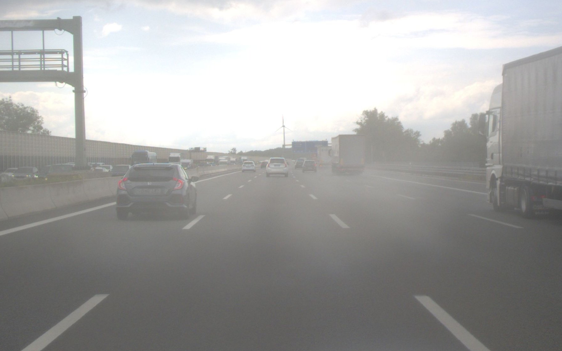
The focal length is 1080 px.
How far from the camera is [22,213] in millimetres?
27842

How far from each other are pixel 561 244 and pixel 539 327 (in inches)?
380

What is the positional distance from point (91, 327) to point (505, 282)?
559 centimetres

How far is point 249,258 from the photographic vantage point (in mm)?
16458

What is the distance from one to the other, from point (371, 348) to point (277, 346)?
76 cm

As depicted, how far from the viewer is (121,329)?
31.2ft

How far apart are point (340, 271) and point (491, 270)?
6.90ft

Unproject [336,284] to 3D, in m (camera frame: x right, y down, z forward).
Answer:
(0.68, 1.32, 13.20)

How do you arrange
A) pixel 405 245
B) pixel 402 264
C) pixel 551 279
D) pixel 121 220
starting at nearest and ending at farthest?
pixel 551 279 → pixel 402 264 → pixel 405 245 → pixel 121 220

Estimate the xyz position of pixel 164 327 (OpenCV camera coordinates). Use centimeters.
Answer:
(-105, 136, 977)

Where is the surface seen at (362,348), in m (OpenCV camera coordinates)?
(0.66, 1.38, 8.72)

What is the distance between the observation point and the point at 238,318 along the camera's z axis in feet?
34.3

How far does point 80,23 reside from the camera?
51396 millimetres

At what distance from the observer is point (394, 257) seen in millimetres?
16511

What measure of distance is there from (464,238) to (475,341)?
11.4 meters

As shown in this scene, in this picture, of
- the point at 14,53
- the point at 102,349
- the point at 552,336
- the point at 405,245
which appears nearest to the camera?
the point at 102,349

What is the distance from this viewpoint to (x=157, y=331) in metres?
9.57

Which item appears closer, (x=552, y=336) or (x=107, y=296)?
(x=552, y=336)

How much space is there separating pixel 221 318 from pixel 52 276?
4390mm

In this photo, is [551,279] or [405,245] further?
[405,245]

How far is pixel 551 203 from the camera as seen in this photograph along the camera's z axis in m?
25.6

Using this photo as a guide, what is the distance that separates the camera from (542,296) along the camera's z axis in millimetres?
11996

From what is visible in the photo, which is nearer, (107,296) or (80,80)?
(107,296)
